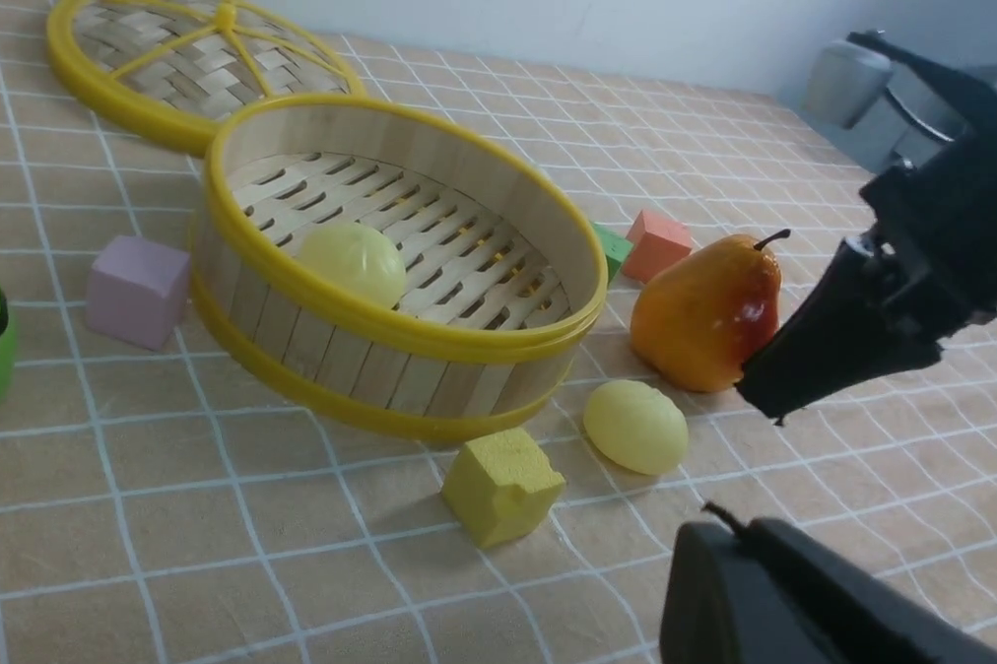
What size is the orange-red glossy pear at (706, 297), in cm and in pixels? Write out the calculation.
Physical span ≈ 8.7 cm
Edge pixels: (696, 392), (713, 244)
Span in pixels = √((713 - 696)² + (392 - 244)²) = 149 px
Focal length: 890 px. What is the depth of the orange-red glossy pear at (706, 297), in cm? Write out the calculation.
Distance = focal length · physical span / span in pixels = 890 · 8.7 / 149 = 52.0 cm
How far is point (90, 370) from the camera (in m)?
0.401
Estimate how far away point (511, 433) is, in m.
0.408
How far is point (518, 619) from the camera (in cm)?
37.6
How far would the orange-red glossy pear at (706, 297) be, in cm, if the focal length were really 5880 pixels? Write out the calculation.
Distance = focal length · physical span / span in pixels = 5880 · 8.7 / 149 = 343.3 cm
